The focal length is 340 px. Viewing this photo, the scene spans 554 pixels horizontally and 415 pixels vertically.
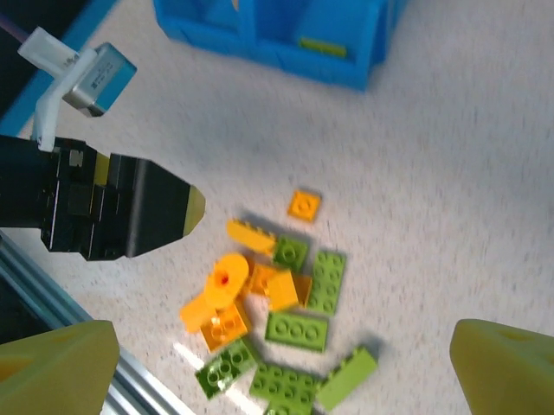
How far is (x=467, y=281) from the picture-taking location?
1.091ft

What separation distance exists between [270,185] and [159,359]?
0.242 meters

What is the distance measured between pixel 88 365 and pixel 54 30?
0.727 m

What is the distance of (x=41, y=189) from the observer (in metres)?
0.197

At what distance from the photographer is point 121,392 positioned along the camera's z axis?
15.49 inches

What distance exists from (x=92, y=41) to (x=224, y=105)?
308 mm

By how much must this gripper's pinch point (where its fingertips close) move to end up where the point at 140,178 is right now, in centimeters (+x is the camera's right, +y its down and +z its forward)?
(-8.1, -5.3, 10.3)

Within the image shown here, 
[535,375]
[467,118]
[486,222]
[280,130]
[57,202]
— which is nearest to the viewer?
[535,375]

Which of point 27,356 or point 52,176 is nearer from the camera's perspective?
point 27,356

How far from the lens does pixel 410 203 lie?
14.44 inches

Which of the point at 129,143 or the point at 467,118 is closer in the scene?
the point at 467,118

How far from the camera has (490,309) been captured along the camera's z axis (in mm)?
321

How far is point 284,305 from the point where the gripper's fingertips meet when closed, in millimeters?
233

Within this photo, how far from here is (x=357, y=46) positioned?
432mm

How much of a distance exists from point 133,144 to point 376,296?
1.269 ft

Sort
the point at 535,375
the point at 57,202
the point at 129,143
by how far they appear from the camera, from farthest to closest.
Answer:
1. the point at 129,143
2. the point at 57,202
3. the point at 535,375

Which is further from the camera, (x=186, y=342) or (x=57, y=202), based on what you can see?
(x=186, y=342)

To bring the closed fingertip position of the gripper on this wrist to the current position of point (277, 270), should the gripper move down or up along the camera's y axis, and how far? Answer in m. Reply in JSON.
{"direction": "down", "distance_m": 0.030}

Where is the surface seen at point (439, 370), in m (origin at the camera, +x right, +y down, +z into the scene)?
(0.153, 0.151, 0.318)

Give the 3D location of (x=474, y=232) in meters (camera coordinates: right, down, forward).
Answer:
(0.200, 0.022, 0.343)

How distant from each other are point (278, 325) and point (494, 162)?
11.30 inches

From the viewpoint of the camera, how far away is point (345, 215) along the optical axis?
381mm

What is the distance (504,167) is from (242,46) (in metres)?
0.330

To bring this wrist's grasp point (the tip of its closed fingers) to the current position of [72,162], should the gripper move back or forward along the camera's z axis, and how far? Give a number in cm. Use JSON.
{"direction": "forward", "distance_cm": 9.9}

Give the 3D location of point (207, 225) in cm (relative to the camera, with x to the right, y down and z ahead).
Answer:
(-8.8, 1.8, 42.2)

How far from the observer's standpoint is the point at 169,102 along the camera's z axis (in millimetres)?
494

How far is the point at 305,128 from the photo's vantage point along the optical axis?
425 millimetres
